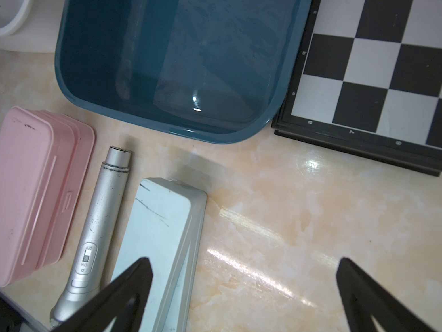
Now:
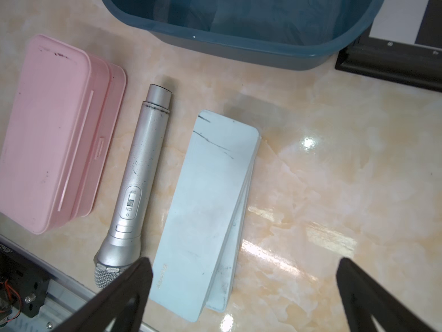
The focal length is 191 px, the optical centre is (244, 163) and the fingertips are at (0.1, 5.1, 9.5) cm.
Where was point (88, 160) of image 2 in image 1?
[55, 214]
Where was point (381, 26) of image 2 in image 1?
[302, 106]
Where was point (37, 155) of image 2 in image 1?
[5, 214]
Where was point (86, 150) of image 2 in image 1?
[51, 206]
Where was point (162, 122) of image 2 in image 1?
[119, 180]
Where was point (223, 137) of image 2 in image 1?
[160, 205]
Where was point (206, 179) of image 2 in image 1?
[145, 244]
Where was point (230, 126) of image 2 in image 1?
[166, 195]
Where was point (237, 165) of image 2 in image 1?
[172, 233]
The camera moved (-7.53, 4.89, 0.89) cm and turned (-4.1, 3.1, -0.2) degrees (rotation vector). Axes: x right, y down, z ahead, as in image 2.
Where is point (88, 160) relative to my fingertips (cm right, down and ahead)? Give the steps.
Same point in image 1: (55, 214)
Lens distortion: small
Corrected for the turn = (55, 214) rotated by (4.1, -3.1, 0.2) degrees = (37, 201)
Shift in x = 37 - 88 = -51 px
Pixels from centre = 37 - 244 = -207 px
Depth = (focal length * move right - pixels from centre * move ahead) / shift = (191 * (-7.53) - (-207) * 0.89) / (-51) = (-1438.23 - (-184.23)) / (-51) = -1254 / (-51) = 24.6 cm
Right of the camera = (x - centre x) * depth / focal length = (88 - 244) * 24.6 / 191 = -20.1 cm
Down from the camera = (y - centre y) * depth / focal length = (160 - 163) * 24.6 / 191 = -0.4 cm
Offset = (right, down, depth) - fingertips = (-20.1, -0.4, 24.6) - (0.1, 5.1, 9.5) = (-20.2, -5.5, 15.1) cm
Between the fingers? no
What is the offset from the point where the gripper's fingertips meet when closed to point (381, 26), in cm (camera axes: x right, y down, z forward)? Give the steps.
Same point in image 1: (302, 106)
Lens distortion: small
Corrected for the turn = (302, 106) rotated by (4.1, -3.1, 0.2) degrees = (292, 92)
Shift in x = 292 - 381 = -89 px
Pixels from centre = 292 - 244 = 48 px
Depth = (focal length * move right - pixels from centre * move ahead) / shift = (191 * (-7.53) - 48 * 0.89) / (-89) = (-1438.23 - 42.72) / (-89) = -1480.95 / (-89) = 16.6 cm
Right of the camera: about 12.0 cm
Down from the camera: about -11.1 cm
Offset = (right, down, depth) - fingertips = (12.0, -11.1, 16.6) - (0.1, 5.1, 9.5) = (11.9, -16.2, 7.1) cm
Between the fingers? no
